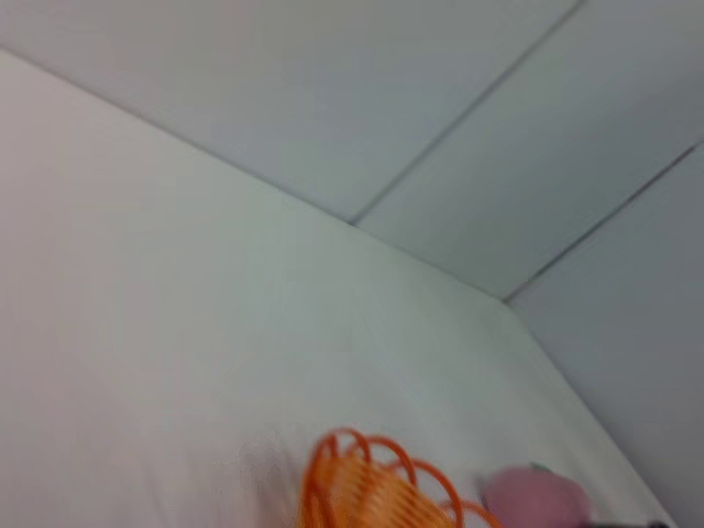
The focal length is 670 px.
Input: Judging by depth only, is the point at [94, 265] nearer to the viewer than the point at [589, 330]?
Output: Yes.
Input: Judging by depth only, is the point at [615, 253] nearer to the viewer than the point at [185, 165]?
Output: No.
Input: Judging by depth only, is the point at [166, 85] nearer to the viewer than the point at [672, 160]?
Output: Yes.
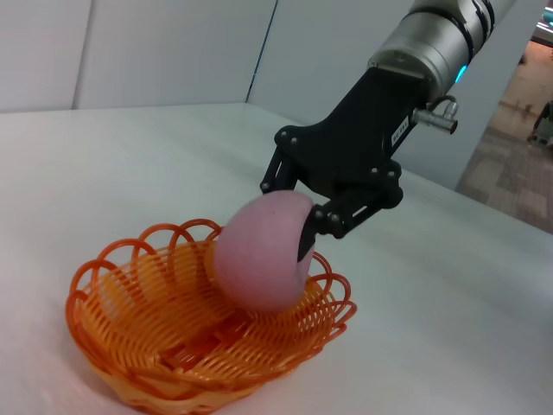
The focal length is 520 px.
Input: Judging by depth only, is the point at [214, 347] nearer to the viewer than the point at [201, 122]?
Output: Yes.
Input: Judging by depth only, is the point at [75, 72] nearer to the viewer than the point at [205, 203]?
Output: No.
